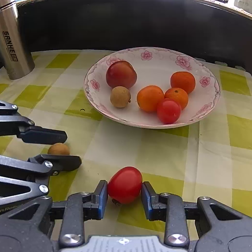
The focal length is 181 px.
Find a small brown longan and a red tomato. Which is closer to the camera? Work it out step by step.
Small brown longan: pixel (120, 96), depth: about 21.6 cm
Red tomato: pixel (168, 110), depth: about 19.0 cm
Compare the depths: 19.0 < 21.6
Answer: red tomato
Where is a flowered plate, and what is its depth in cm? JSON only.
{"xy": [211, 81], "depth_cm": 22.2}
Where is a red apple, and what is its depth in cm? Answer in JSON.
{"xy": [121, 74], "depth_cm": 22.7}
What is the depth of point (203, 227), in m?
0.072
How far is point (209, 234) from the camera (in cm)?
5.7
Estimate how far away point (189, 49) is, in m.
0.301
